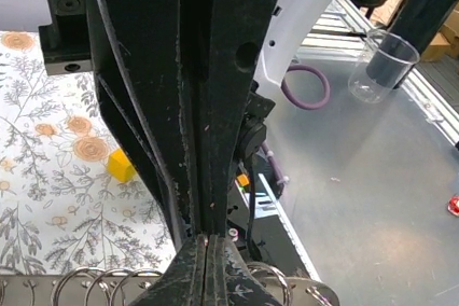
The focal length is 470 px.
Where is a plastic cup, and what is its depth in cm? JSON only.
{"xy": [389, 56], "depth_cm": 68.1}
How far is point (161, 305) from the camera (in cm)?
8.8
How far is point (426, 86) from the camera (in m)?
0.869
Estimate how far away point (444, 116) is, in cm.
81.3
